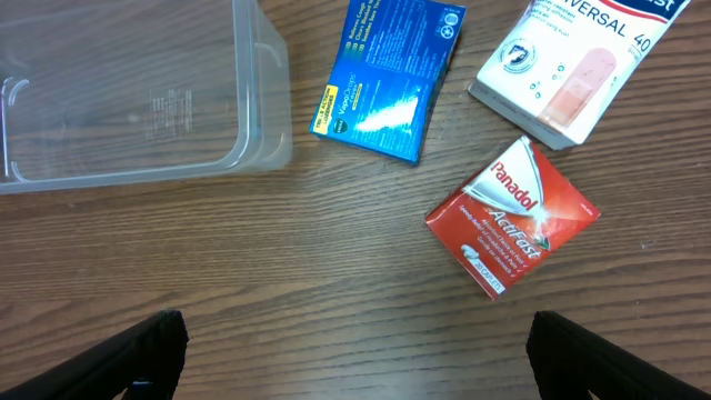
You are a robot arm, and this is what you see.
With depth held fixed, what translation aligns the gripper with the blue box near (x=401, y=32)? A rough figure will do. Answer: Right 33 millimeters; up 72 millimeters.
What's the distance from the claw tips to the red box near (x=517, y=210)? A rough figure will do. Answer: About 179 millimeters.
How far in the gripper's pointing direction does the blue box near (x=401, y=32) lie beyond the fingertips? A rough figure will do. Answer: About 202 millimeters.
